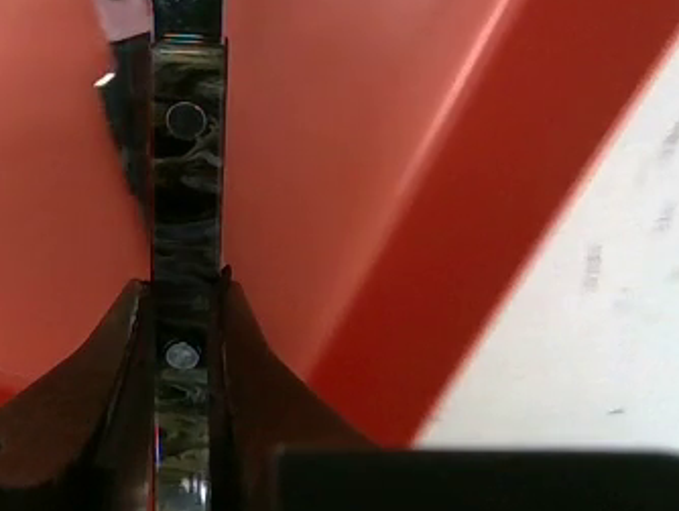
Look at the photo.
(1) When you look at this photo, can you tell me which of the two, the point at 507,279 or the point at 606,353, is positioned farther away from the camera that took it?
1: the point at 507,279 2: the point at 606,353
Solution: 2: the point at 606,353
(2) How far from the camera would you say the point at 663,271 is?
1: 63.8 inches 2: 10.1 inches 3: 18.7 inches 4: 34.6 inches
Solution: 2: 10.1 inches
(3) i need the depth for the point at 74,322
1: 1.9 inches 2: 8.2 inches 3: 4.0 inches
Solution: 2: 8.2 inches
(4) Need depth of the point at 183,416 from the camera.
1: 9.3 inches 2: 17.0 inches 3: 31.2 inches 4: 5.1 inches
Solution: 4: 5.1 inches
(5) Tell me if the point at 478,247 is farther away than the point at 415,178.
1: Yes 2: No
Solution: 2: No
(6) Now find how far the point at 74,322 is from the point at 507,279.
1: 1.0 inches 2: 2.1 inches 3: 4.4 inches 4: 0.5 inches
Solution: 3: 4.4 inches
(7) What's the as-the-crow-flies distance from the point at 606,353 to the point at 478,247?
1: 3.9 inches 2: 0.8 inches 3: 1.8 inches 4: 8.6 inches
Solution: 1: 3.9 inches
